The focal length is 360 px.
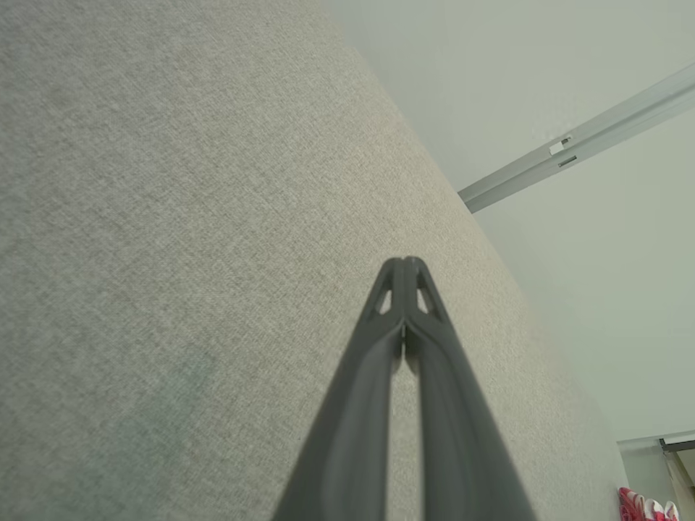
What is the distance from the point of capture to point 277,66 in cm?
24.8

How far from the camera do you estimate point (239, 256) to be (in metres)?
0.173

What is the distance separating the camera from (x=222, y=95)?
202mm

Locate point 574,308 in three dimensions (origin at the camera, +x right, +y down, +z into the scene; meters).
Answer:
(0.575, 0.123, 0.828)

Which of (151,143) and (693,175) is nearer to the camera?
(151,143)

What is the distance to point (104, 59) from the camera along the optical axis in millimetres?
163

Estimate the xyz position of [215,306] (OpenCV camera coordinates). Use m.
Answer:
(-0.055, 0.019, 0.158)

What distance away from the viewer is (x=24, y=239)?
12.4cm

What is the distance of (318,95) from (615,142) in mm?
623

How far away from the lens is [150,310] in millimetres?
142

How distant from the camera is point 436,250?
1.003 ft

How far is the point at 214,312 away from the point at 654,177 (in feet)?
2.648

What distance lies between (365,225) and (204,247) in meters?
0.113

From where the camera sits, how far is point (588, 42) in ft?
1.691

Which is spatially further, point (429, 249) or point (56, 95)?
point (429, 249)

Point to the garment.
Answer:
(643, 506)

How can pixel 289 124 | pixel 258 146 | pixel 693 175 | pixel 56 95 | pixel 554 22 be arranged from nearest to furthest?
pixel 56 95
pixel 258 146
pixel 289 124
pixel 554 22
pixel 693 175

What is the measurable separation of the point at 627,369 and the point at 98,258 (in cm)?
117.2
